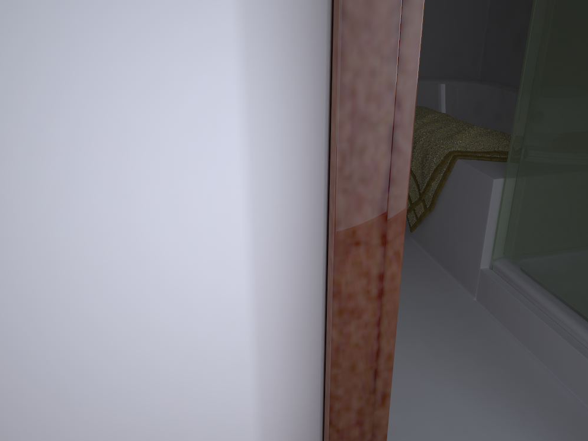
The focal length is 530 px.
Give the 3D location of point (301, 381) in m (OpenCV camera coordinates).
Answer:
(0.01, 0.20, 0.66)

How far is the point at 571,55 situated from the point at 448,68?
2.10 meters

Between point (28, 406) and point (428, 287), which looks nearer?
point (28, 406)

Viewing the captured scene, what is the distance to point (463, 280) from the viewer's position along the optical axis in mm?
1921

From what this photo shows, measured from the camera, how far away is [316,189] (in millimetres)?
563

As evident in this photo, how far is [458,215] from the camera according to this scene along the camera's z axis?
1910mm

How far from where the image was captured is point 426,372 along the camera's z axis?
4.97ft

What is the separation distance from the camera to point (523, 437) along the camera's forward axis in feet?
4.25

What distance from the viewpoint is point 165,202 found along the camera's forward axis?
528 millimetres

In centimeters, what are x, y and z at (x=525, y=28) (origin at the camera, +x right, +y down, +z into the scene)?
(132, -110, 299)

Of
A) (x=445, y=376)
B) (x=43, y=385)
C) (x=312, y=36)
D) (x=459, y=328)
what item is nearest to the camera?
(x=312, y=36)

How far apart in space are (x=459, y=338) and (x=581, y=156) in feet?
2.13

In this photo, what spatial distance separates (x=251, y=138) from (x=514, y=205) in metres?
1.39

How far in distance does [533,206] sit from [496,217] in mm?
158

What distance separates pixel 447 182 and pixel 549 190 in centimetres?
47

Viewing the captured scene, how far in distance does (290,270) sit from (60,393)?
0.29m

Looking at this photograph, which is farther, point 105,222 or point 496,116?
point 496,116

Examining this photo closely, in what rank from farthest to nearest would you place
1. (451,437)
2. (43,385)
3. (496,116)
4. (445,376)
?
(496,116), (445,376), (451,437), (43,385)

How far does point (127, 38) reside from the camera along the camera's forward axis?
1.51 ft

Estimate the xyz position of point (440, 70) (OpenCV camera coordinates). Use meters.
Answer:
(0.94, -0.97, 3.39)

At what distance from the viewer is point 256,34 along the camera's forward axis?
1.59 feet

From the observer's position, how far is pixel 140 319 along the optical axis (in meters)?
0.57

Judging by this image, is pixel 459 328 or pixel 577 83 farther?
pixel 459 328
